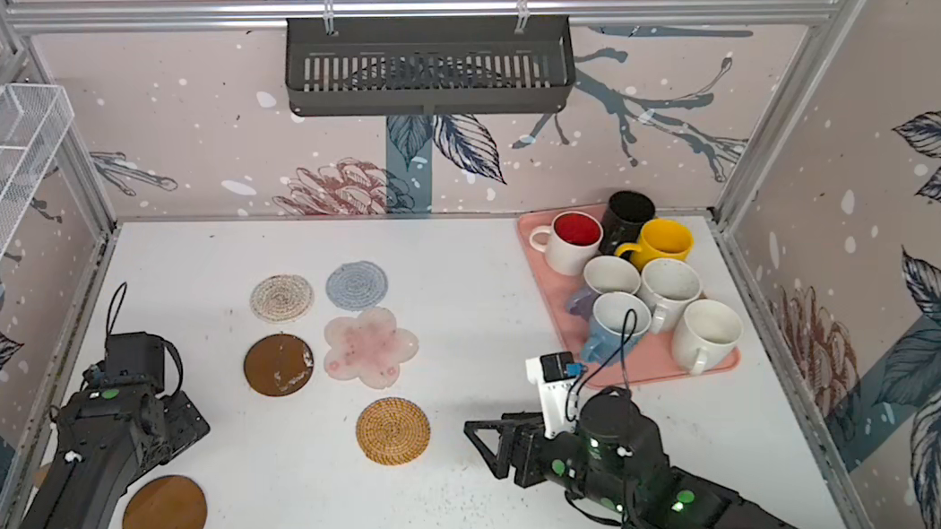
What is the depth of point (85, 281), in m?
1.211
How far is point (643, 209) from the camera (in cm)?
111.4
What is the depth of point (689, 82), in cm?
107.4
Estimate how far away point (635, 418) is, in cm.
61.7
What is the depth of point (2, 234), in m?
0.792
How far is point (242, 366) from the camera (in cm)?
102.3
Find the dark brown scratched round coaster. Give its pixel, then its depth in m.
(275, 364), 1.022 m
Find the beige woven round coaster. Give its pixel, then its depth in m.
(282, 298), 1.111 m
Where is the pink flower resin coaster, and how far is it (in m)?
(368, 344), 1.056 m
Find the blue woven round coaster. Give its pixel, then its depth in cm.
(346, 285), 112.4 cm
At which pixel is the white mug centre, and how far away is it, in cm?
(669, 285), 104.1 cm
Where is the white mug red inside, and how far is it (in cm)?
(569, 242), 108.9 cm
